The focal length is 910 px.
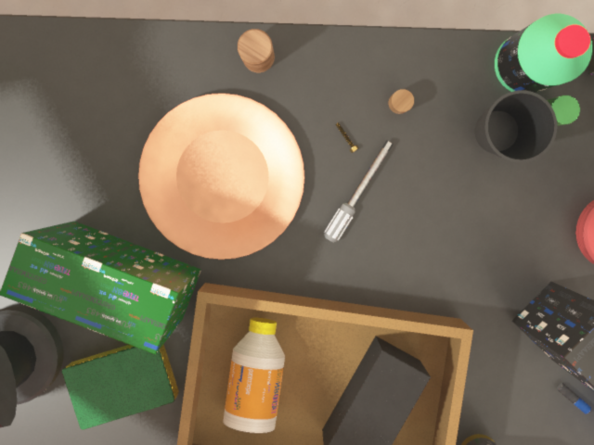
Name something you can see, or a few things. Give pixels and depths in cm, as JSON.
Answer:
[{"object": "sponge", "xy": [119, 384], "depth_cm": 101.9}, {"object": "box", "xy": [100, 283], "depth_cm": 84.9}]

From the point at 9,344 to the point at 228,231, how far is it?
0.27 meters

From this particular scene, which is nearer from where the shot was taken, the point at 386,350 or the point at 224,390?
the point at 386,350

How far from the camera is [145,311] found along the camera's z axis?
851mm

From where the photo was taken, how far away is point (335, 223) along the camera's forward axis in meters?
1.03

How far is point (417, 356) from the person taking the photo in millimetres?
1053

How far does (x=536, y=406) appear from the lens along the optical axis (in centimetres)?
105.9

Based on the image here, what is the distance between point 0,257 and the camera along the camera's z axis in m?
1.05

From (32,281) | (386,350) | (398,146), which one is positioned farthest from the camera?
(398,146)

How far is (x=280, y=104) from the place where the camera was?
1.04 metres

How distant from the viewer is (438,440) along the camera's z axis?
3.367 ft

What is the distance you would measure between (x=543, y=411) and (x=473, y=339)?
0.12 metres

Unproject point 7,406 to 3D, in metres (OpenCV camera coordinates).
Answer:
(-0.277, 0.177, 0.868)

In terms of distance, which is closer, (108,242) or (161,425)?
(108,242)

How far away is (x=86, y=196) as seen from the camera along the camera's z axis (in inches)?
41.17

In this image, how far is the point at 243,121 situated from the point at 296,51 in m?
0.10

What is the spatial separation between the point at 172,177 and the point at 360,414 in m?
0.34

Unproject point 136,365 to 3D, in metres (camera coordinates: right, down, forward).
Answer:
(-0.180, 0.161, 1.018)
